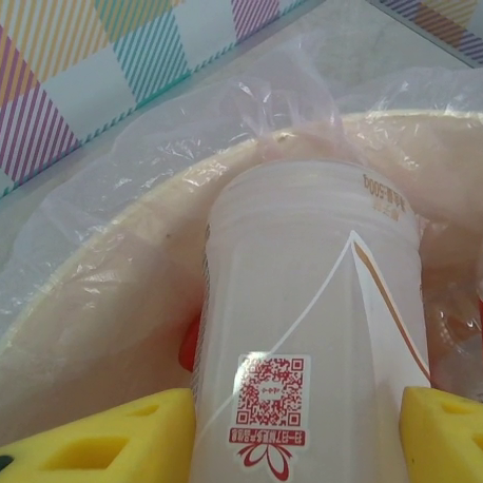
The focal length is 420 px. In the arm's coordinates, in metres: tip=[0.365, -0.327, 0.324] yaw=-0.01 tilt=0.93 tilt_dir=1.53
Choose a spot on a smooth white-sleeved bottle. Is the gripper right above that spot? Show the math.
Smooth white-sleeved bottle: pixel (301, 305)
Where the gripper would land: (298, 411)
Offset right in the image: about 0.001 m
Offset up in the image: about 0.022 m
Image right, in the arm's axes = (cos(yaw), sin(yaw)) = (cos(-0.01), sin(-0.01)) = (1.000, -0.010)
Image up, in the arm's axes = (-sin(yaw), cos(yaw)) = (0.010, 1.000)
Move = offset right * image right + offset up * image up = 0.001 * (1.000, -0.010) + 0.022 * (0.010, 1.000) = (0.001, 0.022) m
New position = tip + move = (0.365, -0.327) + (0.001, 0.022) = (0.366, -0.305) m
Length of the move = sqrt(0.001^2 + 0.022^2) = 0.022 m
Lined up (within 0.02 m)? 0.022 >= 0.02, so no
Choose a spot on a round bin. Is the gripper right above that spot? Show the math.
Round bin: pixel (79, 278)
Where the gripper would land: (298, 411)
Offset right in the image: about -0.058 m
Offset up in the image: about 0.034 m
Image right, in the arm's axes = (cos(yaw), sin(yaw)) = (cos(-0.01), sin(-0.01)) = (1.000, -0.010)
Image up, in the arm's axes = (-sin(yaw), cos(yaw)) = (0.010, 1.000)
Move = offset right * image right + offset up * image up = -0.058 * (1.000, -0.010) + 0.034 * (0.010, 1.000) = (-0.058, 0.035) m
New position = tip + move = (0.365, -0.327) + (-0.058, 0.035) = (0.307, -0.292) m
Length of the move = sqrt((-0.058)^2 + 0.035^2) = 0.068 m
Lined up (within 0.02 m)? 0.068 >= 0.02, so no
